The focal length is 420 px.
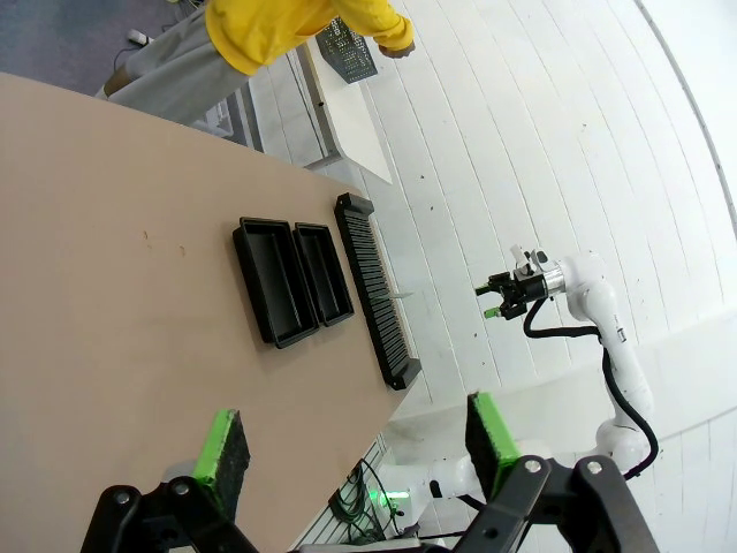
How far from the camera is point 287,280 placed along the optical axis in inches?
26.53

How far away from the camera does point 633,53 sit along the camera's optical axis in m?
1.650

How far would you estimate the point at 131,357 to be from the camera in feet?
1.158

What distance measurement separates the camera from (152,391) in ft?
1.193

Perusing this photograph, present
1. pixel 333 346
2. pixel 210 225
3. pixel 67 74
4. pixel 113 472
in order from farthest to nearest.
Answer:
pixel 67 74 → pixel 333 346 → pixel 210 225 → pixel 113 472

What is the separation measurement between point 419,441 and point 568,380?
866mm

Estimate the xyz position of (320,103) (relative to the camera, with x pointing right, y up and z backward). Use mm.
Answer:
(-144, 560, -1220)

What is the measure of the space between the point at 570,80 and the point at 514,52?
336mm

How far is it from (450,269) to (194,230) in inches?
67.27

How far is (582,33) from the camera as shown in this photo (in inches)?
68.71

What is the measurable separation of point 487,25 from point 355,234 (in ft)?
5.728

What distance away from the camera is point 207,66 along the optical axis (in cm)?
98.7

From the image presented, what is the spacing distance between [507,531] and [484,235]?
2.044 m

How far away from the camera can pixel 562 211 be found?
6.172 feet

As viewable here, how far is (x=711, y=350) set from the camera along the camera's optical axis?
1.567 m

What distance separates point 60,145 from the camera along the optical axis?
0.320 metres

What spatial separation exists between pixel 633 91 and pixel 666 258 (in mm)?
876

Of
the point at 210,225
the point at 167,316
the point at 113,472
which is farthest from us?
the point at 210,225

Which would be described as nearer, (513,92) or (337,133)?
(337,133)

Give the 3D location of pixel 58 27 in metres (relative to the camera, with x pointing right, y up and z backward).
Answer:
(-1.282, 1.058, -1.142)

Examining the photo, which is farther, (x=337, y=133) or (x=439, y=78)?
(x=439, y=78)

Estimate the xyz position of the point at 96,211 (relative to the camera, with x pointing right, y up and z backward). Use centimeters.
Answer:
(-27.2, 7.1, -35.4)

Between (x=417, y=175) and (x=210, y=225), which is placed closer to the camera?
(x=210, y=225)
